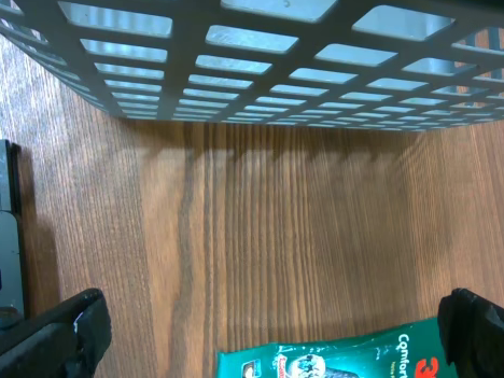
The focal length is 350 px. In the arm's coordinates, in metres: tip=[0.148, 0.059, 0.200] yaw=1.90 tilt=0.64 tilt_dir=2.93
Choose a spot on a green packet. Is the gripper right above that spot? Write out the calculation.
Green packet: pixel (399, 352)
Where the gripper would land: (184, 243)
Offset right in the image ≈ 0.207 m
Offset up in the image ≈ -0.110 m
Image right, in the arm's axes = (cos(yaw), sin(yaw)) = (cos(1.90), sin(1.90)) = (-0.323, 0.946)
Image up, in the arm's axes = (-sin(yaw), cos(yaw)) = (-0.946, -0.323)
Move = offset right × image right + offset up × image up = 0.207 × (-0.323, 0.946) + (-0.110) × (-0.946, -0.323) = (0.037, 0.231) m
Goal = tip + move = (0.148, 0.059) + (0.037, 0.231) = (0.185, 0.290) m
Distance to move = √(0.037² + 0.231²) = 0.234 m
Lined up (within 0.02 m)? 0.234 ≥ 0.02, so no
